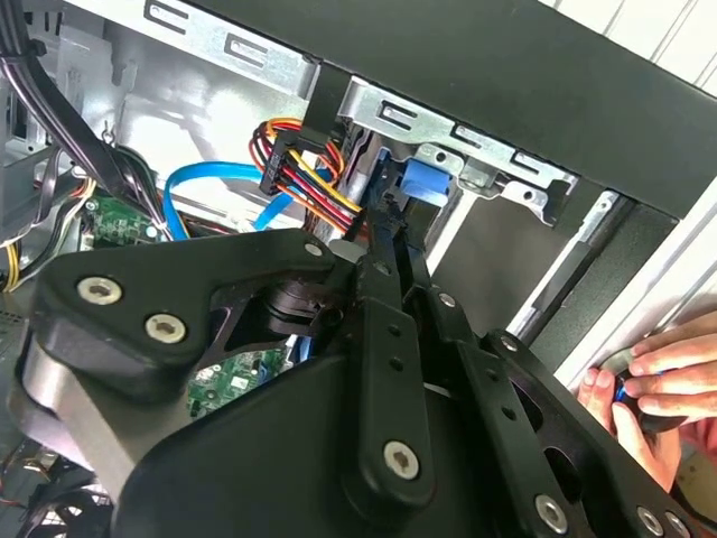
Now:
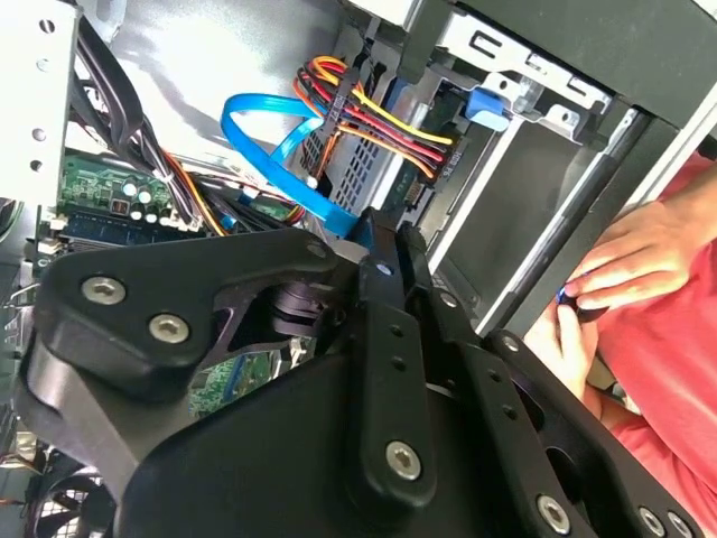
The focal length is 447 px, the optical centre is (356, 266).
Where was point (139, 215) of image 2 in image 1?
hidden
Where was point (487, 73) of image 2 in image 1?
[417, 145]
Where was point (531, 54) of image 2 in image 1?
[456, 126]
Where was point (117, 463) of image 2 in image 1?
on the gripper
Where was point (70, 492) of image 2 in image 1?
[71, 508]
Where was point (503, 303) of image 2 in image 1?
hidden
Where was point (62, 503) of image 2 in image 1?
[61, 516]
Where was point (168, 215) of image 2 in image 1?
hidden
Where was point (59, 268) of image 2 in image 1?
on the gripper
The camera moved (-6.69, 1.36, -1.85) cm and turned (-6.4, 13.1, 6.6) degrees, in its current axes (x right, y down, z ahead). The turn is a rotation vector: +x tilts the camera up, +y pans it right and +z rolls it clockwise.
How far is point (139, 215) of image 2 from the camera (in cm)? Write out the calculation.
In image 1: hidden, so can't triangulate
Estimated depth ≈ 29.0 cm
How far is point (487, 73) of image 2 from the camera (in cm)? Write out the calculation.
In image 1: (417, 145)
Lens distortion: small
With the camera's turn undone = (417, 145) rotated by (6.4, -13.1, -6.6) degrees = (297, 89)
Shift in x = 297 - 487 = -190 px
Pixels from centre = 297 - 356 = -59 px
Depth = (focal length · move right - pixels from centre · move ahead) / shift = (447 · (-6.69) - (-59) · (-1.85)) / (-190) = (-2990.43 - 109.15) / (-190) = -3099.58 / (-190) = 16.3 cm
